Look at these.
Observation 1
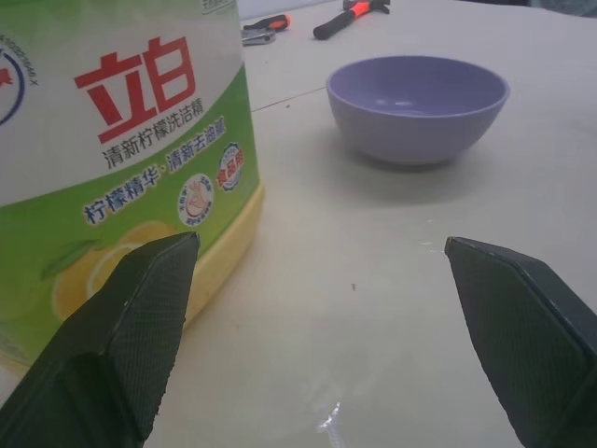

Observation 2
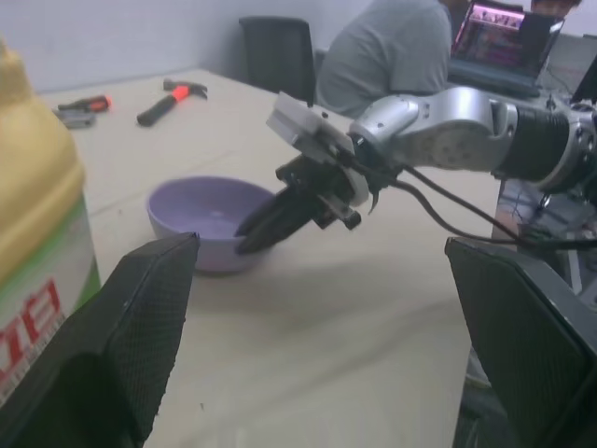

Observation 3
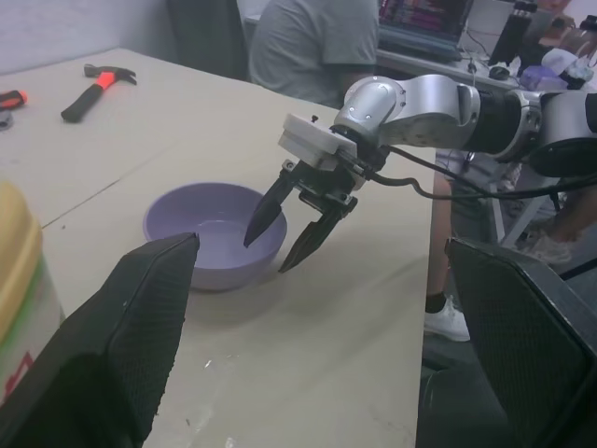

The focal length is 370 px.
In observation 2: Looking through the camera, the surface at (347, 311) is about 13.1 inches away.
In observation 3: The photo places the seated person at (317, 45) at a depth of 35.6 inches.
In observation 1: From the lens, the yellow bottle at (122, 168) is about 5.0 inches away.
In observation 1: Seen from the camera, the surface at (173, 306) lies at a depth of 3.2 inches.
